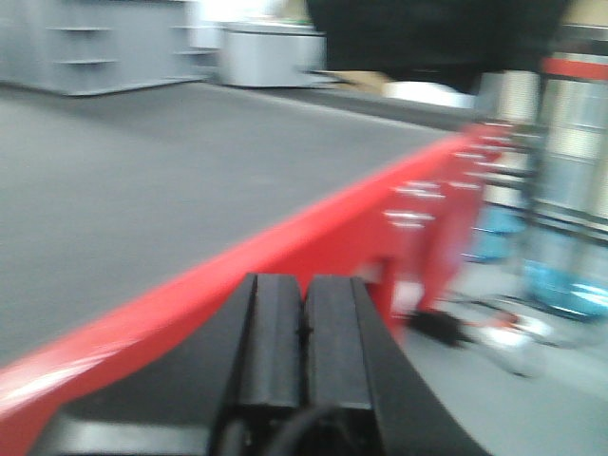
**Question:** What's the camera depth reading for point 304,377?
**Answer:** Point 304,377 sits about 8.3 centimeters away.

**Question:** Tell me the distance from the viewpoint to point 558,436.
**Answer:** About 156.4 centimeters.

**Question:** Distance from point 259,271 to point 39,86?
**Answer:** roughly 86.4 centimeters

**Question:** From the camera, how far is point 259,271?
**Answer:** Maybe 39.4 centimeters.

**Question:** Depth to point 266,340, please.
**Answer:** Somewhere near 9.2 centimeters.

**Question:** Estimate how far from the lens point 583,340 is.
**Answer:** I'd say 207.0 centimeters.

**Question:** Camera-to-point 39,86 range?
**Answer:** 101.6 centimeters from the camera.

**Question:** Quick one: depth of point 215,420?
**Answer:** 6.2 centimeters, roughly.

